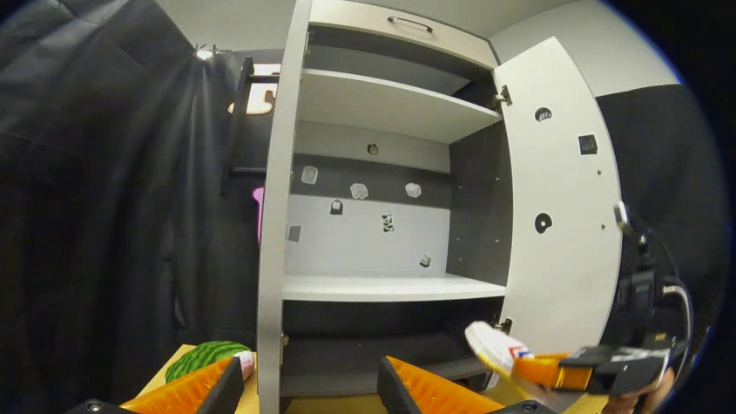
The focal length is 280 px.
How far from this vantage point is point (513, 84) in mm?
527

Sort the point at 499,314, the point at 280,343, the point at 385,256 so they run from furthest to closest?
1. the point at 385,256
2. the point at 499,314
3. the point at 280,343

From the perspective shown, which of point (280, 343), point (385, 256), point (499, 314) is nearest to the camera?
point (280, 343)

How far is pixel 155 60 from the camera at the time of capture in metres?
0.627

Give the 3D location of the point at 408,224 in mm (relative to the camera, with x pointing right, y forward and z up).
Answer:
(111, 756, -52)

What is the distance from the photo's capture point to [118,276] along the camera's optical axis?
1.845ft

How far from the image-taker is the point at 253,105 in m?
0.980

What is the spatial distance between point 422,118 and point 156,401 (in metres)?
0.733

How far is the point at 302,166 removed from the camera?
2.239 feet

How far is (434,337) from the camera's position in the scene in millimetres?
648

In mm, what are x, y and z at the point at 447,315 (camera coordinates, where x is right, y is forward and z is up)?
(237, 708, -334)

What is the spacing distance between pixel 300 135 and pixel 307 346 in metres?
0.587

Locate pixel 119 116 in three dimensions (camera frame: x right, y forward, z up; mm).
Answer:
(-682, 524, 341)

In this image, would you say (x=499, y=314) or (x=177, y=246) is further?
(x=177, y=246)

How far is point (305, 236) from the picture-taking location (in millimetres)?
673

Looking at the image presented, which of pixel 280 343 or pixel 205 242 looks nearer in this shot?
pixel 280 343

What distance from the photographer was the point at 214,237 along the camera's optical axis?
92.6 cm

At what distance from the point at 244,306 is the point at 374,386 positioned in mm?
762

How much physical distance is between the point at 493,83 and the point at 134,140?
3.450ft

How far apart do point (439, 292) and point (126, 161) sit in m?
0.927

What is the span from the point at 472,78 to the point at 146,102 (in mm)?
1005

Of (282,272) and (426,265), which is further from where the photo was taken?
(426,265)

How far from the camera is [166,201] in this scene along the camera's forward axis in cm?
86.3
